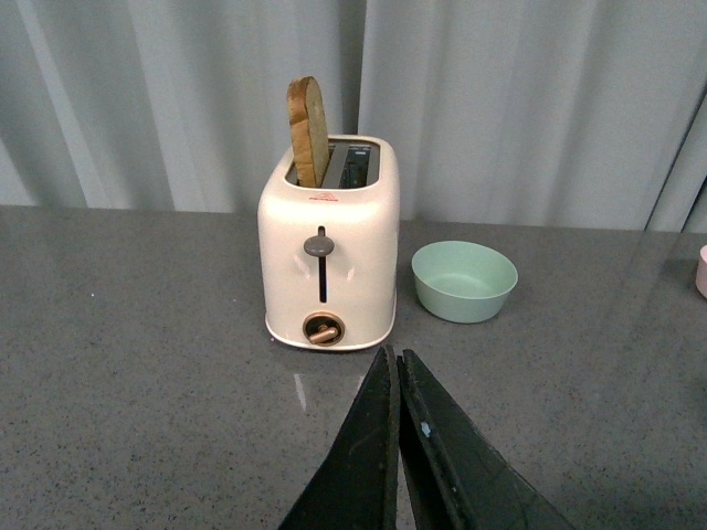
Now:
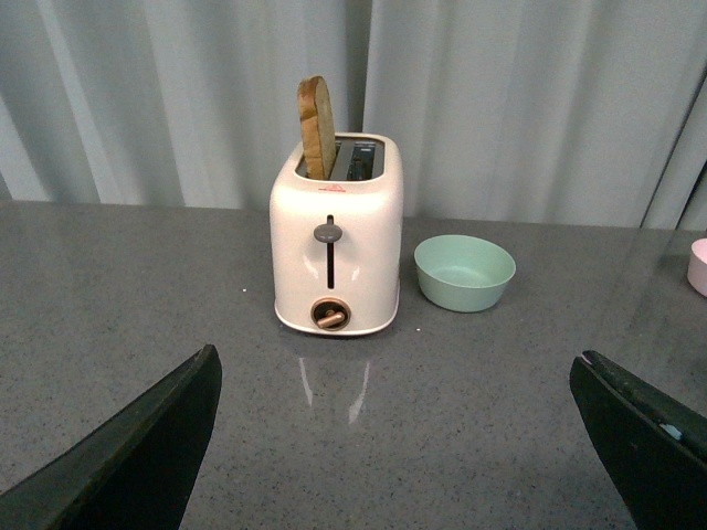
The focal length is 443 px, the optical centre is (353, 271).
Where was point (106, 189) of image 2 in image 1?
[93, 192]
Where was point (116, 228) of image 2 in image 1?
[103, 233]
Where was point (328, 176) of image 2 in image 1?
[320, 182]
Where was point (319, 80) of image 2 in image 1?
[310, 80]
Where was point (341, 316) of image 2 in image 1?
[335, 331]
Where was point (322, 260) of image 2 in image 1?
[313, 273]
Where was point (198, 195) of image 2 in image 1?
[188, 199]
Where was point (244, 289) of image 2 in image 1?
[235, 300]
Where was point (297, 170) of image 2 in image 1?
[287, 177]
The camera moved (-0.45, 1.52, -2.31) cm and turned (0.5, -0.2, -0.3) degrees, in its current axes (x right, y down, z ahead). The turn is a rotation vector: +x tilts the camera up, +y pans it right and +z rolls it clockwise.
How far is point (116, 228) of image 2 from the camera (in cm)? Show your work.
Match in image 1: (103, 233)
Lens distortion: small
Corrected for the turn = (103, 233) rotated by (-0.5, 0.2, 0.3) degrees = (105, 236)
Parallax in x = 105 − 116 = -11 px
Pixels from centre = 105 − 353 = -248 px
Depth = (focal length × move right − pixels from centre × move ahead) ÷ parallax = (443 × (-0.45) − (-248) × (-2.31)) ÷ (-11) = (-199.35 − 572.88) ÷ (-11) = -772.23 ÷ (-11) = 70.2 cm
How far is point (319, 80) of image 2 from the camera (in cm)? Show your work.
Match in image 1: (310, 80)
Lens distortion: small
Corrected for the turn = (310, 80) rotated by (-0.5, 0.2, 0.3) degrees = (313, 84)
Parallax in x = 313 − 319 = -6 px, too small to triangulate
Depth ≈ 43.7 cm
